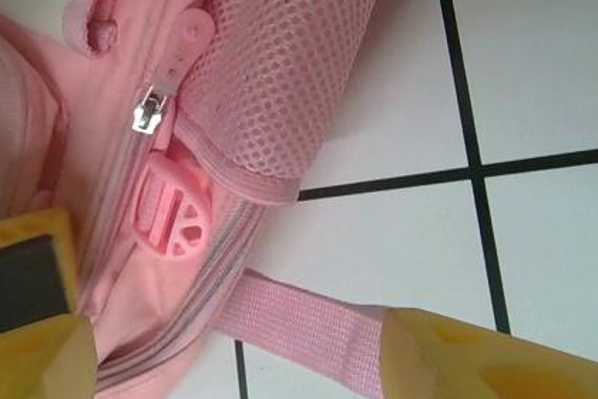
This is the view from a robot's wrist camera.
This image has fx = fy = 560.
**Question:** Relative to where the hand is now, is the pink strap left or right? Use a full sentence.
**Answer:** To reach the pink strap, the hand has to go right.

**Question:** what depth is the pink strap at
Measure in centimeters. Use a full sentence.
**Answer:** The depth of the pink strap is 20.2 centimetres.

